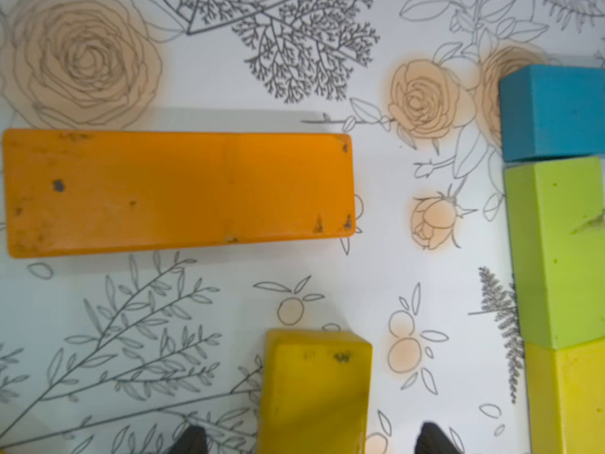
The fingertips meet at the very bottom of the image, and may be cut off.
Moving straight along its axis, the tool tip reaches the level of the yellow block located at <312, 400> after 0.5 inches.
